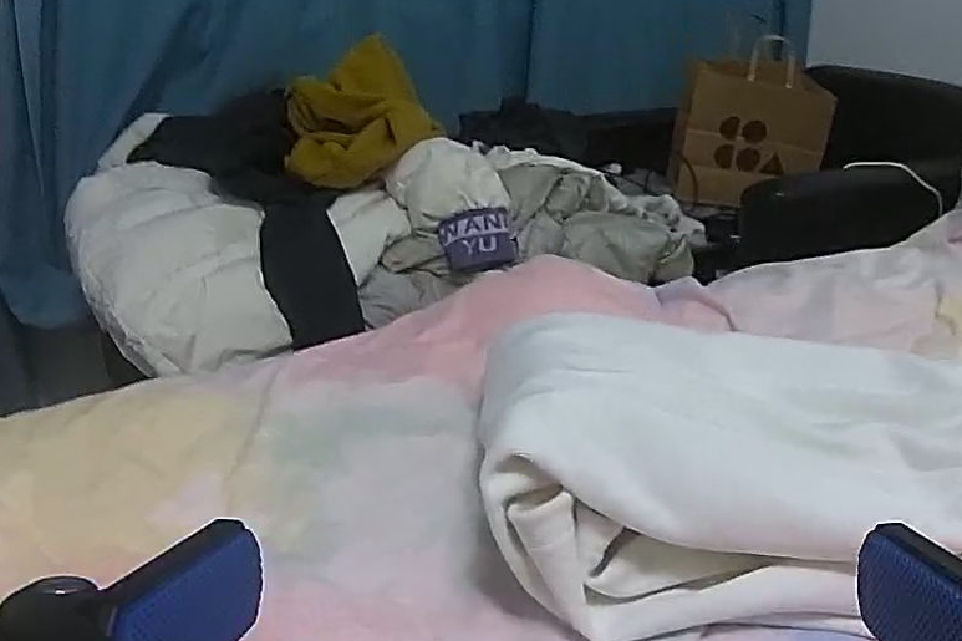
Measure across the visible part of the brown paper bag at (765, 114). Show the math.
Physical size ≈ 36.3 cm
Endpoints: (673, 146), (830, 93)
Size in the image = sqrt((830 - 673)^2 + (146 - 93)^2) = 166 px
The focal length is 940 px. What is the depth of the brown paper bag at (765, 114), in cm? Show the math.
Depth = focal length * physical size / size in the image = 940 * 36.3 / 166 = 205.6 cm
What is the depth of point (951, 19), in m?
1.93
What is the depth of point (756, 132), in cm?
194.5
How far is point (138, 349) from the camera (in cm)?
116.0
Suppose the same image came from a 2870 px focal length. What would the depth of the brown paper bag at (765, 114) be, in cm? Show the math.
Depth = focal length * physical size / size in the image = 2870 * 36.3 / 166 = 627.6 cm
